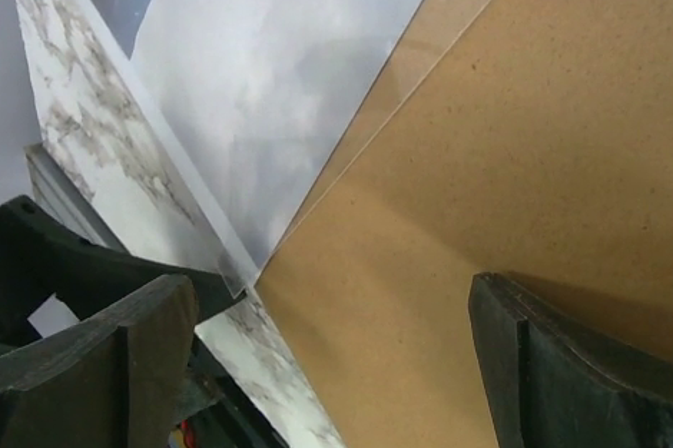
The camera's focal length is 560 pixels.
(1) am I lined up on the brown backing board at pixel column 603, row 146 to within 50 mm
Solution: No.
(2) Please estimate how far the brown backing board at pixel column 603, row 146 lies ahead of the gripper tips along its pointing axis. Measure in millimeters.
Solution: 6 mm.
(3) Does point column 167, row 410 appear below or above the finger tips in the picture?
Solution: Below.
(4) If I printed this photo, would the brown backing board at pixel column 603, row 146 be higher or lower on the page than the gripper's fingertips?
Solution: Higher.
